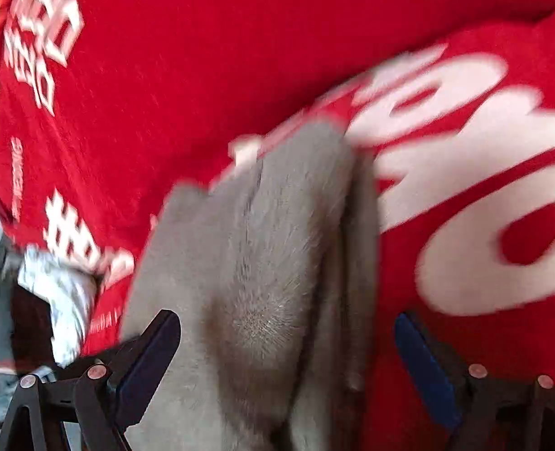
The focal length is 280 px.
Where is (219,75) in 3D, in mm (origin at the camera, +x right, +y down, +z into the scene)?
(-56, -143, 235)

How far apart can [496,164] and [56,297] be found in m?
0.931

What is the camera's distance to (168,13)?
0.199 m

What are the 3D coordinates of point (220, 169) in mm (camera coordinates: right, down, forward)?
(-77, -76, 368)

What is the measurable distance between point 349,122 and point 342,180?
107mm

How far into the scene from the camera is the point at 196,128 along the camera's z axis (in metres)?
0.284

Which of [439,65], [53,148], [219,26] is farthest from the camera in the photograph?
[53,148]

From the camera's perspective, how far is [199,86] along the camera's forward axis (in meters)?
0.245

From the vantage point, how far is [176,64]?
233mm

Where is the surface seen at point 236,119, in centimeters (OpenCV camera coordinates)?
(-4.3, -11.1, 27.5)

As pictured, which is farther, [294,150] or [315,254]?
[294,150]

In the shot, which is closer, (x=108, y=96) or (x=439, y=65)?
(x=439, y=65)

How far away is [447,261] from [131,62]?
337mm

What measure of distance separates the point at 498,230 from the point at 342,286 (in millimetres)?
81

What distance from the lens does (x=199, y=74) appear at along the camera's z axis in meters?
0.237

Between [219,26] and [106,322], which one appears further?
[106,322]

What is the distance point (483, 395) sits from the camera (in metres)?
0.050

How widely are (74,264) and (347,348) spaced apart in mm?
856

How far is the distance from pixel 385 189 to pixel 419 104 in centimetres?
8.1

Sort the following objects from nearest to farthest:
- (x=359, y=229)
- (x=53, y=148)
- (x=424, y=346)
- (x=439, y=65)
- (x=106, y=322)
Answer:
(x=424, y=346), (x=359, y=229), (x=439, y=65), (x=53, y=148), (x=106, y=322)

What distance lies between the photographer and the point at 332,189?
140mm

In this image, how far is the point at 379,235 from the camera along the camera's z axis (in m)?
0.147

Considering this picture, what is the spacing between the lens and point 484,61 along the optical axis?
0.477ft
